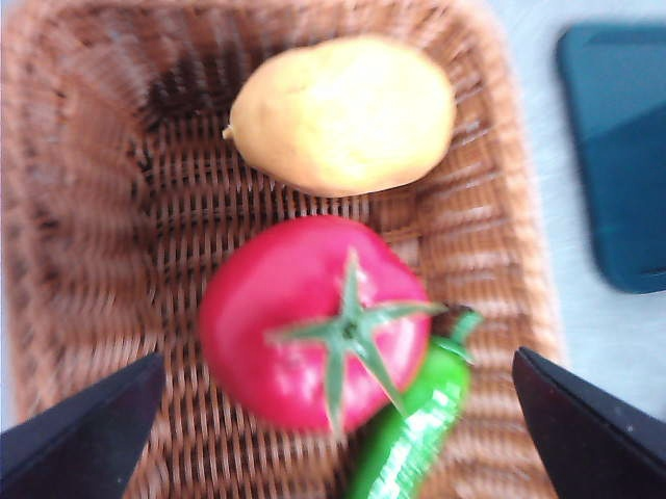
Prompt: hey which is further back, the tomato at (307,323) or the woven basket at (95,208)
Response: woven basket

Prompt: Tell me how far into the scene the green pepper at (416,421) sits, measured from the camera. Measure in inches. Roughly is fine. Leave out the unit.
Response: 8

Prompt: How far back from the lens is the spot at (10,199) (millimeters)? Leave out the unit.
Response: 156

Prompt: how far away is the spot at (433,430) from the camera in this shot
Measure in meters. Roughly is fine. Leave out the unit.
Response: 0.20

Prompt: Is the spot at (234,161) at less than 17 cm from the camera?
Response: No.

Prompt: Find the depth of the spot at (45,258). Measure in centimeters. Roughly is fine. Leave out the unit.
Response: 16

